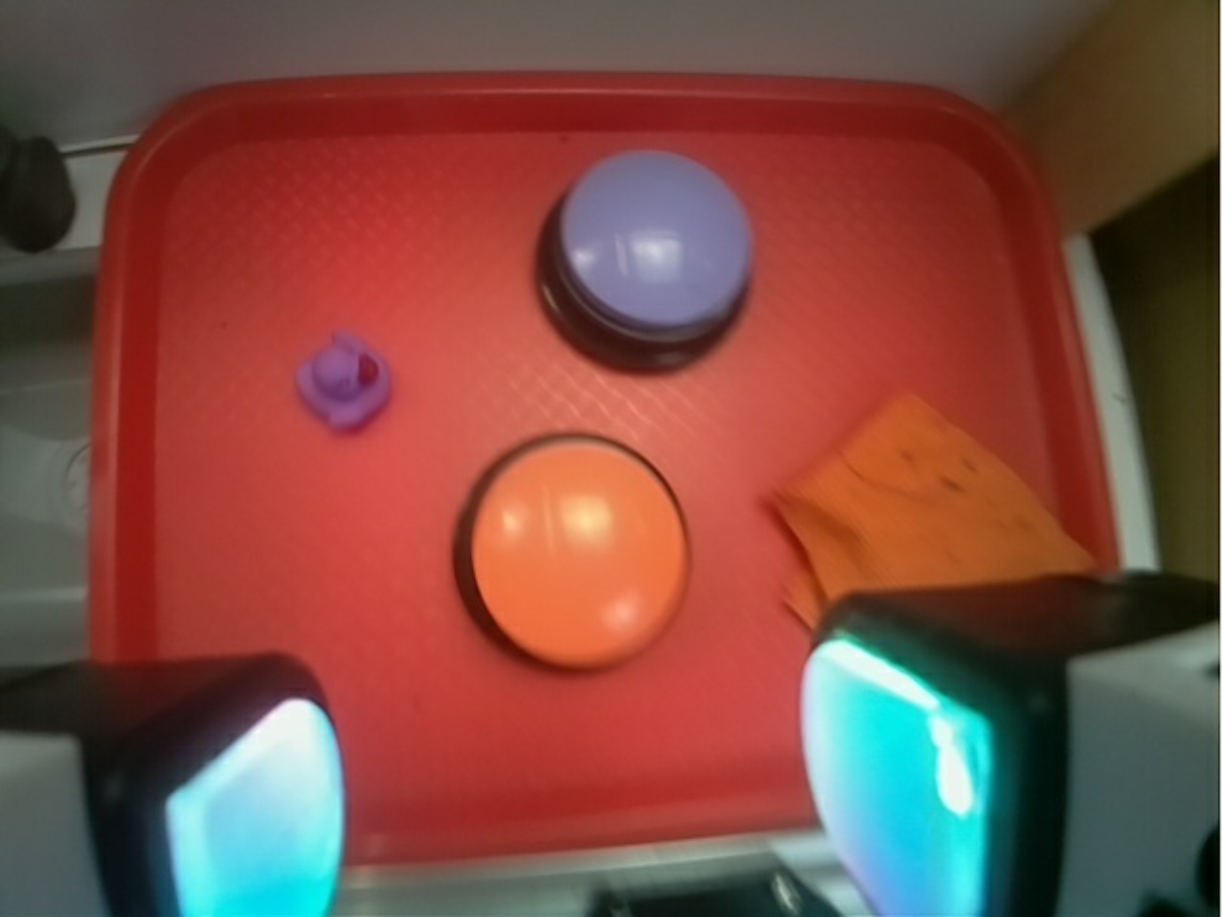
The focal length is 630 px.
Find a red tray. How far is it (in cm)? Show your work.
Location: (287, 211)
Opposite edges: (596, 78), (606, 844)
Size in pixels = √((606 - 596)² + (844 - 78)²) = 766 px
Actual size ≈ 29.8 cm
Distance = focal length · actual size / size in pixels = 630 · 29.8 / 766 = 24.5 cm
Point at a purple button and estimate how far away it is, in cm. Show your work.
Location: (655, 234)
Opposite edges: (560, 241), (751, 241)
Size in pixels = 751 - 560 = 191 px
Actual size ≈ 7.2 cm
Distance = focal length · actual size / size in pixels = 630 · 7.2 / 191 = 23.7 cm
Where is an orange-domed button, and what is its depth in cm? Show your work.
Location: (569, 539)
Opposite edges: (492, 470), (660, 629)
Size in pixels = √((660 - 492)² + (629 - 470)²) = 231 px
Actual size ≈ 8.0 cm
Distance = focal length · actual size / size in pixels = 630 · 8.0 / 231 = 21.8 cm
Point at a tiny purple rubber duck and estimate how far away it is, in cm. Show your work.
Location: (346, 377)
Opposite edges: (315, 413), (374, 353)
Size in pixels = √((374 - 315)² + (413 - 353)²) = 84 px
Actual size ≈ 3.2 cm
Distance = focal length · actual size / size in pixels = 630 · 3.2 / 84 = 24.0 cm
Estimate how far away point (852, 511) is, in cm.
23.4
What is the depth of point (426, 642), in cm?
23.2
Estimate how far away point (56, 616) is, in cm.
23.4
